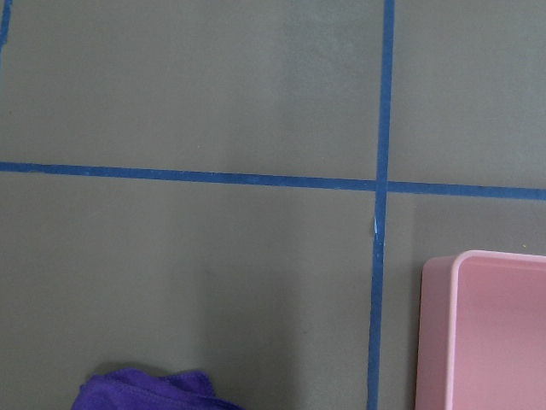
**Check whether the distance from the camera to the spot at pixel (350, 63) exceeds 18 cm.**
Yes.

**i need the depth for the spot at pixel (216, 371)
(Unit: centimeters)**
The camera is 36.8 cm from the spot at pixel (216, 371).

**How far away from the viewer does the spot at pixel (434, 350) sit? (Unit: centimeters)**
Somewhere near 29.1 cm.

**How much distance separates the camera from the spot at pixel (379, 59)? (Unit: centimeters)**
Approximately 37.6 cm.

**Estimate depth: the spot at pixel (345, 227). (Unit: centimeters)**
That's 36.7 cm.

